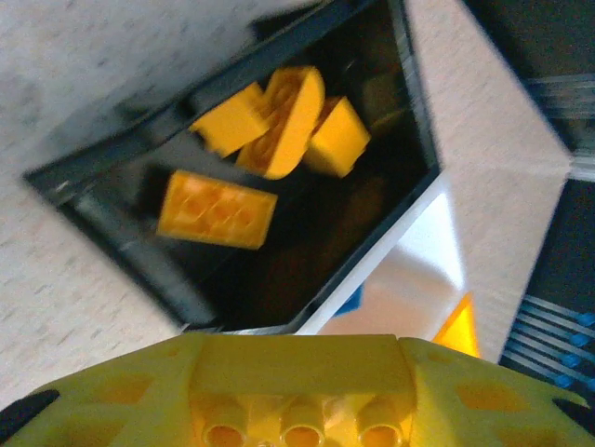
closest to cam between the spot at (x=33, y=38) and the yellow lego near (x=302, y=372)?
the yellow lego near (x=302, y=372)
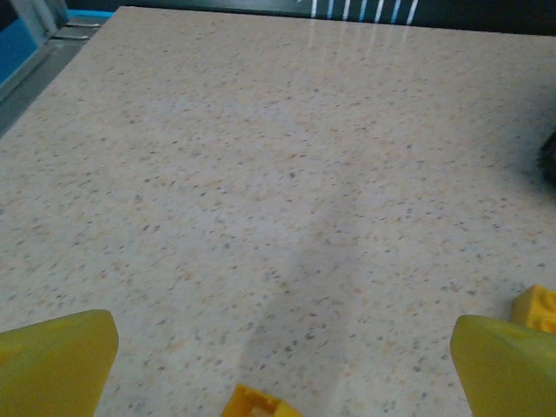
closest to cam between the spot at (x=13, y=182) and the yellow-orange brick near (x=257, y=402)?
the yellow-orange brick near (x=257, y=402)
